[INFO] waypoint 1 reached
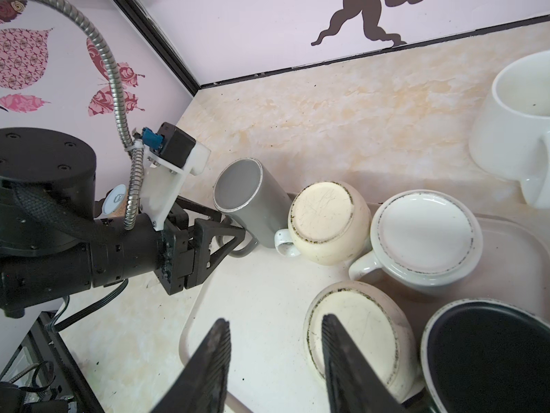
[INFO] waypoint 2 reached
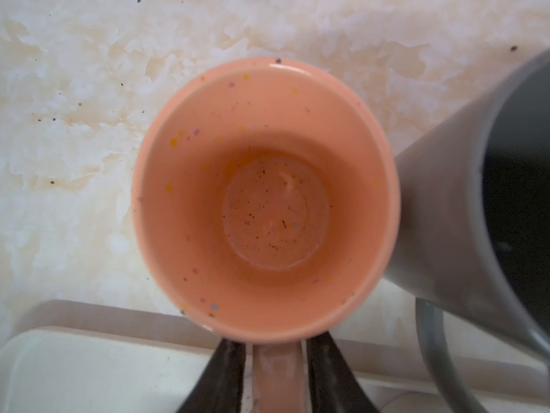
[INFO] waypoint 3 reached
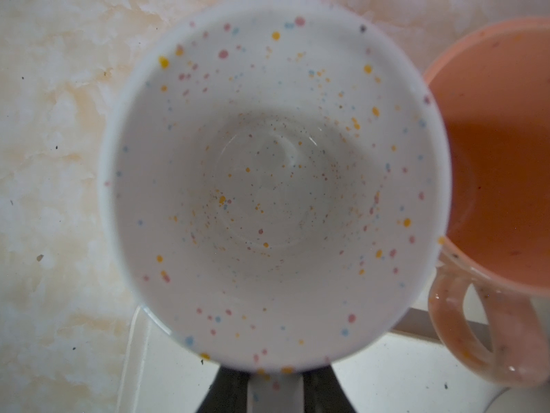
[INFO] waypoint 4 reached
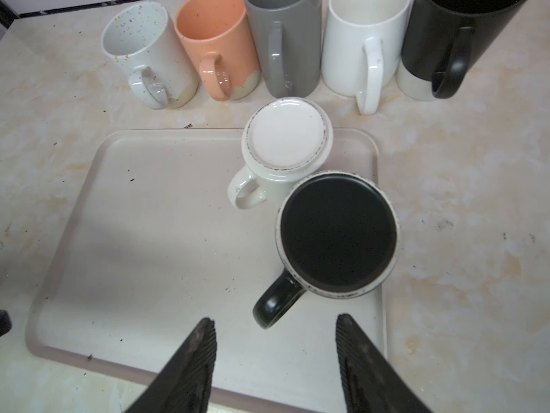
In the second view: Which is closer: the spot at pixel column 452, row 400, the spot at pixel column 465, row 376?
Of the spot at pixel column 452, row 400 and the spot at pixel column 465, row 376, the camera is closer to the spot at pixel column 452, row 400.
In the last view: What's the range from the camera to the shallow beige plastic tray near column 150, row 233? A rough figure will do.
The shallow beige plastic tray near column 150, row 233 appears at a camera distance of 28 centimetres.
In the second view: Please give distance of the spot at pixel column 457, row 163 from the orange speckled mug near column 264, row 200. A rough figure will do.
The estimated distance from the orange speckled mug near column 264, row 200 to the spot at pixel column 457, row 163 is 11 centimetres.
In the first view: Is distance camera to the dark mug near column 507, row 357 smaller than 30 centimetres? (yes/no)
Yes
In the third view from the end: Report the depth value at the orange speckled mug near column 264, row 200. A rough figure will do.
The distance from the camera to the orange speckled mug near column 264, row 200 is 15 centimetres.
